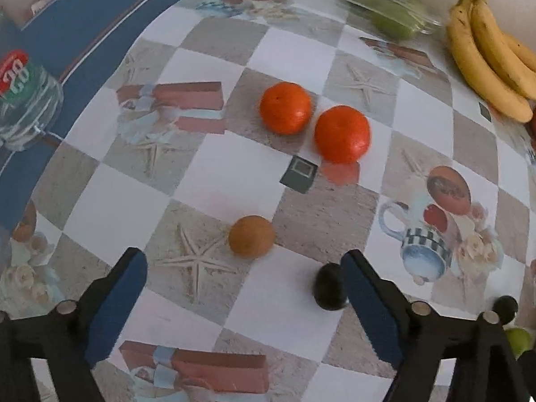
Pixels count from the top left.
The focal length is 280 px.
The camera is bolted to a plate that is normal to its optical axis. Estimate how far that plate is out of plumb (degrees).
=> 73
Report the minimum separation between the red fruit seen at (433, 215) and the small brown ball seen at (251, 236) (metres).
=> 0.121
